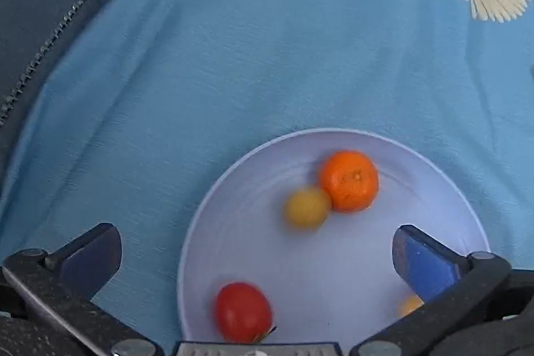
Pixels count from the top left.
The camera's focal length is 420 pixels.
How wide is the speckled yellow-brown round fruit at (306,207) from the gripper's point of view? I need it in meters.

For the speckled yellow-brown round fruit at (306,207), the width is 0.026 metres.

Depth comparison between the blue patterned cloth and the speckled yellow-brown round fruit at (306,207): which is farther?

Of the blue patterned cloth and the speckled yellow-brown round fruit at (306,207), the one sitting further away is the blue patterned cloth.

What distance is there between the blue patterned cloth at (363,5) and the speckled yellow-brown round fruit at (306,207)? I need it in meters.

The speckled yellow-brown round fruit at (306,207) lies at a distance from the blue patterned cloth at (363,5) of about 0.205 metres.

